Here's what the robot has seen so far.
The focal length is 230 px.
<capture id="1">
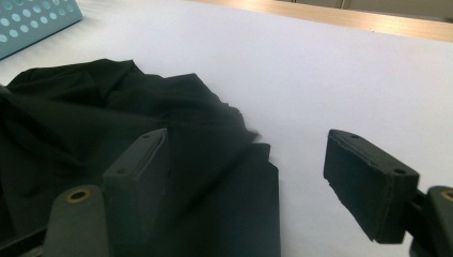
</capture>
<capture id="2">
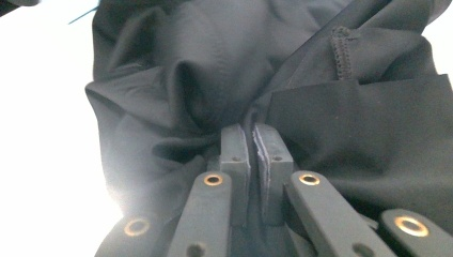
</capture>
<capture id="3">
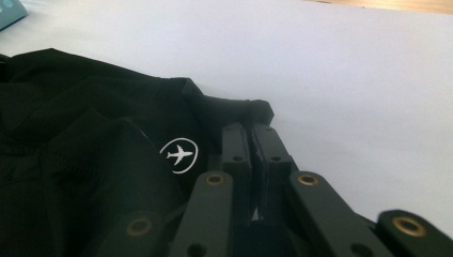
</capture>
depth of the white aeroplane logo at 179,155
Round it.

16 centimetres.

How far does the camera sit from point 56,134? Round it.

18 centimetres.

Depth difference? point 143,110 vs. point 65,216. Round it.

6 centimetres.

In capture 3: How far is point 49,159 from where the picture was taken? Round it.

16 centimetres.

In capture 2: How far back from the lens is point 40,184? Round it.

16 centimetres.

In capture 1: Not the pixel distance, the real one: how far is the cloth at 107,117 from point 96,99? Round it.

4 centimetres.

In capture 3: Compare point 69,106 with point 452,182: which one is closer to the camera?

Point 452,182.

